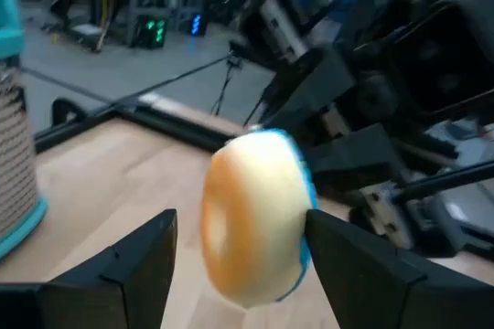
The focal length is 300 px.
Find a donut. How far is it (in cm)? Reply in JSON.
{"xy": [258, 215], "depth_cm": 10.5}
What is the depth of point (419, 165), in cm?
66.0
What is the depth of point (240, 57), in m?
1.012
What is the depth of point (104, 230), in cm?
34.3
